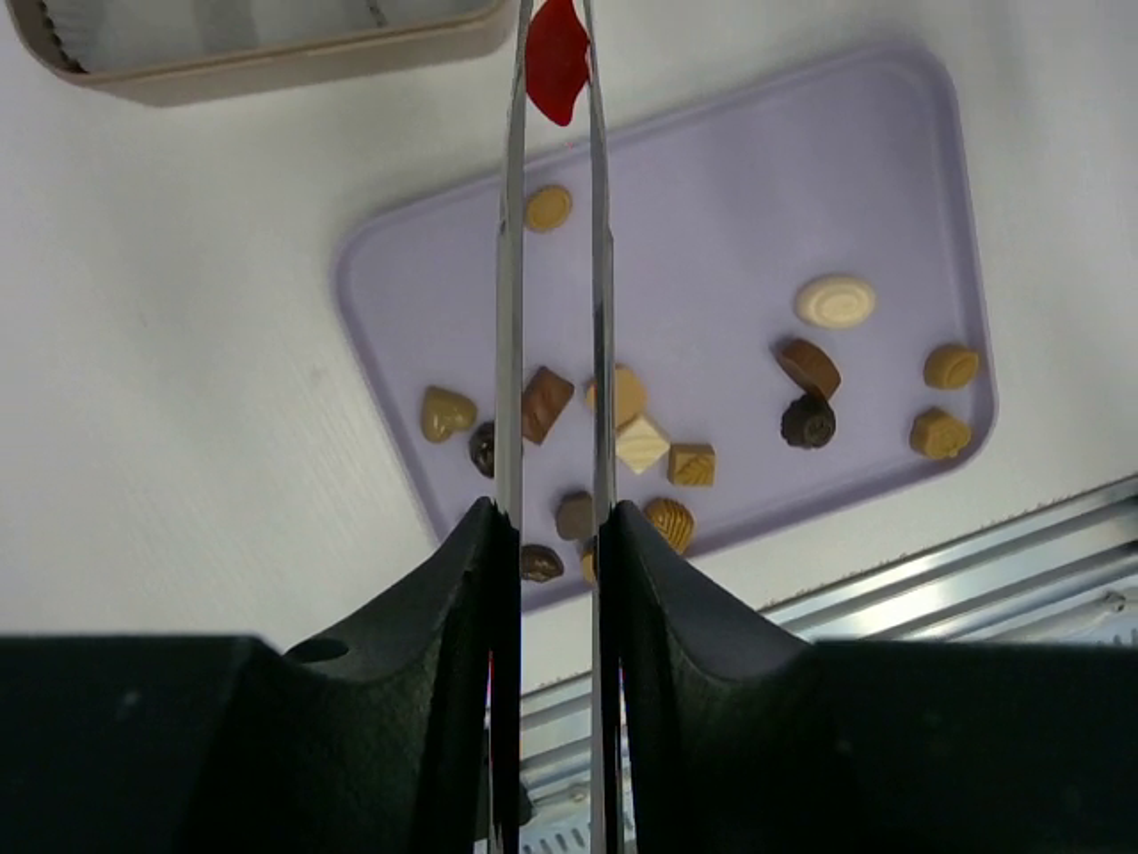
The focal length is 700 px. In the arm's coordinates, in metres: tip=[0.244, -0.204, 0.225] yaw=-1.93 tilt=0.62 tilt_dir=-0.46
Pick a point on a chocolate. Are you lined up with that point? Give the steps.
Chocolate: pixel (641, 442)
Going straight down, the gripper lands at: (529, 358)
Gap right in the image ≈ 0.056 m
Gap up in the image ≈ -0.041 m
Image right, in the arm's axes = (cos(yaw), sin(yaw)) = (cos(-1.93), sin(-1.93)) = (-0.352, -0.936)
Image up, in the arm's axes = (-sin(yaw), cos(yaw)) = (0.936, -0.352)
Move = gap right × image right + gap up × image up = 0.056 × (-0.352, -0.936) + (-0.041) × (0.936, -0.352) = (-0.058, -0.038) m
New position = tip + move = (0.244, -0.204) + (-0.058, -0.038) = (0.186, -0.242) m
Length of the move = √((-0.058)² + (-0.038)²) = 0.069 m
Lined up (within 0.02 m)? 0.069 ≥ 0.02, so no
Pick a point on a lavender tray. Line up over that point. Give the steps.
Lavender tray: pixel (765, 196)
Going straight down, the gripper lands at: (529, 358)
Gap right in the image ≈ 0.115 m
Gap up in the image ≈ 0.080 m
Image right, in the arm's axes = (cos(yaw), sin(yaw)) = (cos(-1.93), sin(-1.93)) = (-0.352, -0.936)
Image up, in the arm's axes = (-sin(yaw), cos(yaw)) = (0.936, -0.352)
Move = gap right × image right + gap up × image up = 0.115 × (-0.352, -0.936) + 0.080 × (0.936, -0.352) = (0.034, -0.136) m
New position = tip + move = (0.244, -0.204) + (0.034, -0.136) = (0.278, -0.340) m
Length of the move = √(0.034² + (-0.136)²) = 0.140 m
Lined up already (within 0.02 m)? 0.140 ≥ 0.02, so no
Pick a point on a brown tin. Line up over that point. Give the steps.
Brown tin: pixel (267, 68)
Going straight down, the gripper lands at: (529, 358)
Gap right in the image ≈ -0.104 m
Gap up in the image ≈ 0.124 m
Image right, in the arm's axes = (cos(yaw), sin(yaw)) = (cos(-1.93), sin(-1.93)) = (-0.352, -0.936)
Image up, in the arm's axes = (-sin(yaw), cos(yaw)) = (0.936, -0.352)
Move = gap right × image right + gap up × image up = -0.104 × (-0.352, -0.936) + 0.124 × (0.936, -0.352) = (0.153, 0.054) m
New position = tip + move = (0.244, -0.204) + (0.153, 0.054) = (0.397, -0.150) m
Length of the move = √(0.153² + 0.054²) = 0.162 m
Lined up already (within 0.02 m)? 0.162 ≥ 0.02, so no
